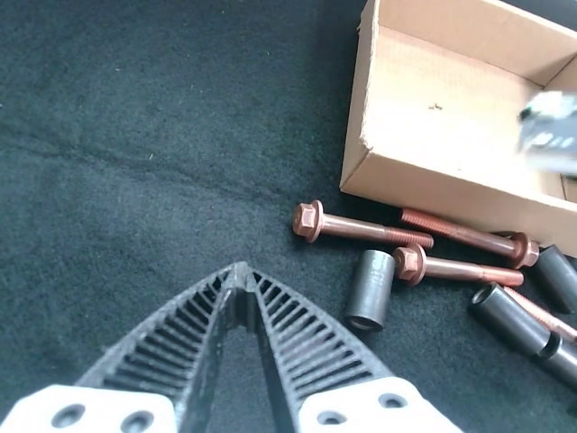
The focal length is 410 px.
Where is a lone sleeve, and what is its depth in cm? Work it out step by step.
Position in the image: (370, 290)
Endpoints: (361, 328), (378, 251)
Apparent size = sqrt((378 - 361)**2 + (328 - 251)**2) = 79 px
True size ~ 3.5 cm
Depth = focal length * true size / apparent size = 410 * 3.5 / 79 = 18.2 cm
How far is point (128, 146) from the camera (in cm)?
19.6
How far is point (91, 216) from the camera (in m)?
0.177
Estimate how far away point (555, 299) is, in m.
0.214
